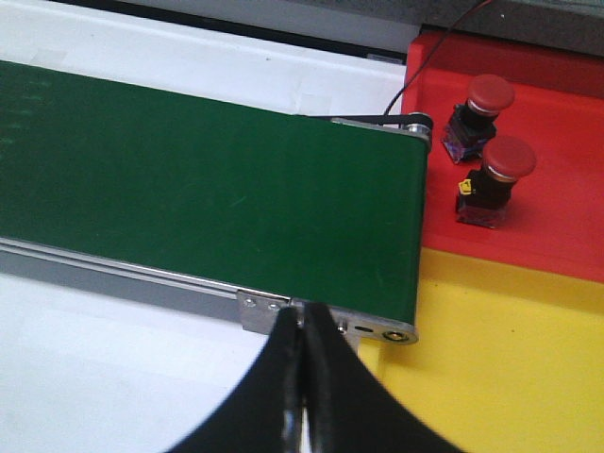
- claw tip to the red tray near <552, 231> distance: 35 cm.
- the red button near <489, 92> fingertip range: 33 cm.
- tool tip to the yellow tray near <502, 375> along axis: 18 cm.
- alignment offset from the gripper's centerline to the yellow tray near <502, 375>: Right 14 cm / down 15 cm.
